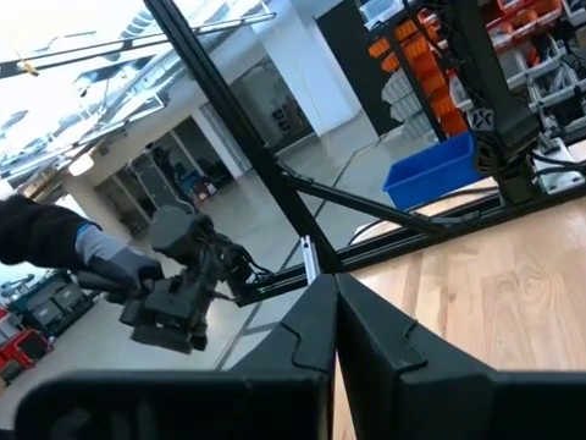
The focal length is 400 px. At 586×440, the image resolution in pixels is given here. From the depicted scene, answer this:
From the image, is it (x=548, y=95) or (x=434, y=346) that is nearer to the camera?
(x=434, y=346)

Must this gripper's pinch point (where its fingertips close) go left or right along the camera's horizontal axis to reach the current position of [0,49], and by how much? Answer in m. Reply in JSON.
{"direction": "left", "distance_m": 2.238}

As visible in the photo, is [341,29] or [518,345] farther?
[341,29]

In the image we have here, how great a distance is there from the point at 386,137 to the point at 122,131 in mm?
3330

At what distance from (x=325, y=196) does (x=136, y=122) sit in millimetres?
5004

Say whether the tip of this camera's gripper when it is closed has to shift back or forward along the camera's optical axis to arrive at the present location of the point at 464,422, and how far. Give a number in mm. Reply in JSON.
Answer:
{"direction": "back", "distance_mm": 71}

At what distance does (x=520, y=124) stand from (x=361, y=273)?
36.2 centimetres

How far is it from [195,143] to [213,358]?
3.243 meters

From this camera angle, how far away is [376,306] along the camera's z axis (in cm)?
8.1

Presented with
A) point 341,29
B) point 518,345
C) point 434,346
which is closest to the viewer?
point 434,346

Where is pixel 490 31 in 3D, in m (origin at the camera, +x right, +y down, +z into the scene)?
(0.969, -0.927, 1.923)

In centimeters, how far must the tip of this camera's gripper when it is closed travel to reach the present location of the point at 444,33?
53.5

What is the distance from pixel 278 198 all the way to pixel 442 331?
37.3 cm

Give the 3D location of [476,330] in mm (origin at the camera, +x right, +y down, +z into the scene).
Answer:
(222, 134, 473)

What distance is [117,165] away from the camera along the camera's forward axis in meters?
5.139

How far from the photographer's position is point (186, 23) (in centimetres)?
66.2

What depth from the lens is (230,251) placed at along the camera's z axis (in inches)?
35.15

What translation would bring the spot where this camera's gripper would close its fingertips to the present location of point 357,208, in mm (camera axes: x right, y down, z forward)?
(104, -40, 595)

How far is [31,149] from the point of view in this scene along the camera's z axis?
4757 millimetres

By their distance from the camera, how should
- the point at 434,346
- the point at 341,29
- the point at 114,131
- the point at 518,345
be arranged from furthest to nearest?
the point at 114,131, the point at 341,29, the point at 518,345, the point at 434,346

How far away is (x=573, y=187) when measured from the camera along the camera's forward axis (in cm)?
56.9

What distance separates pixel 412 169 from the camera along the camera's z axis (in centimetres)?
258.0

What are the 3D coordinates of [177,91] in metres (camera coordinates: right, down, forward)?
(-1.501, -1.675, 5.117)

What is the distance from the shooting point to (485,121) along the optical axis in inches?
22.03

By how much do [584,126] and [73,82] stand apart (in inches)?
200.89

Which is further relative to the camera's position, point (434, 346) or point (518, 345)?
point (518, 345)

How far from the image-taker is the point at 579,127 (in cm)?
183.5
